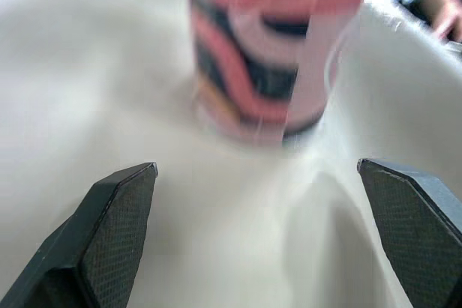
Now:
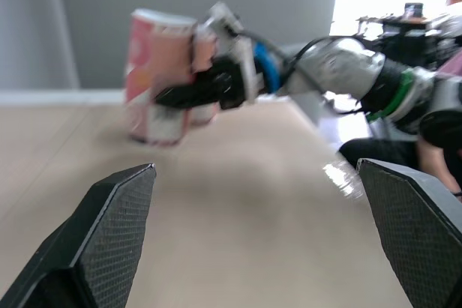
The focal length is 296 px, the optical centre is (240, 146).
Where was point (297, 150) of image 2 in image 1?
out of view
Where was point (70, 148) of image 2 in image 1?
out of view
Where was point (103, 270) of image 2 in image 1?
on the gripper
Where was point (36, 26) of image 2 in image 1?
out of view
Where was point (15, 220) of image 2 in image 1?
out of view
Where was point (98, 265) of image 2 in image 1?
on the gripper
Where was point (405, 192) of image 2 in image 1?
on the gripper
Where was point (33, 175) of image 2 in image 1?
out of view
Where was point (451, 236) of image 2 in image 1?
on the gripper
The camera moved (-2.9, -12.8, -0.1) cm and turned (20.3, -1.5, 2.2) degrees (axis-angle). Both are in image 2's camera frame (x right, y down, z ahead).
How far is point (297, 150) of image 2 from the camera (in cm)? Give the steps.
Match in image 1: out of view, so can't triangulate
Depth by eye ≈ 42.1 cm
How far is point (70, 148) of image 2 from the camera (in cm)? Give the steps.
Match in image 1: out of view, so can't triangulate
Depth by eye ≈ 39.9 cm
